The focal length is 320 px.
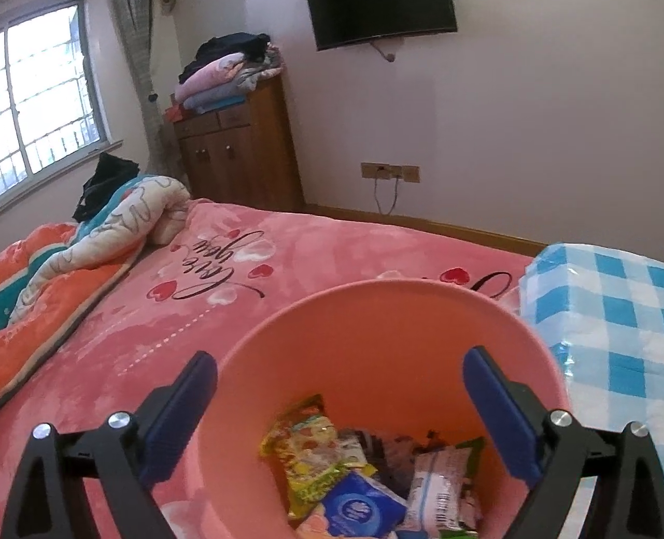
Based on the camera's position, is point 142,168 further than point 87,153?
Yes

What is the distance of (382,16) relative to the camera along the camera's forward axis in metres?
1.081

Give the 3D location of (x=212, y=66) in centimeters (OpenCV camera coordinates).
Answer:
(-66.2, -110.6, 139.3)

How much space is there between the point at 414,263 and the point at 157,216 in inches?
30.17

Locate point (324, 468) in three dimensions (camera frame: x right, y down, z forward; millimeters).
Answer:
(-7, 161, 220)

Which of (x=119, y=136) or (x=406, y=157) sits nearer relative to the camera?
(x=406, y=157)

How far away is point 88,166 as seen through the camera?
1792 millimetres

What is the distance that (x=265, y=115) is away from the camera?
1671 millimetres

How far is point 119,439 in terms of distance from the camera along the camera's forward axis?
0.058 m

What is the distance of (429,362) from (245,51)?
1.782 m

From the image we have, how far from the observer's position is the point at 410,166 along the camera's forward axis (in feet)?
5.119

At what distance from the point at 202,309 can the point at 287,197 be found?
4.840 feet

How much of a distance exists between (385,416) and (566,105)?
4.562 ft

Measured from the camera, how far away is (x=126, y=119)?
1.912 m

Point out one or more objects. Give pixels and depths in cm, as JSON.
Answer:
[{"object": "pink bucket", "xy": [396, 309], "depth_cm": 24.3}, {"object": "pink blanket", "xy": [100, 340], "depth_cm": 57.9}]

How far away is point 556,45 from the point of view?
2.600 feet

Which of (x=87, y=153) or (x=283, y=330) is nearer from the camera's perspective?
(x=283, y=330)

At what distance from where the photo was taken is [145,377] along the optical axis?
48.3 cm
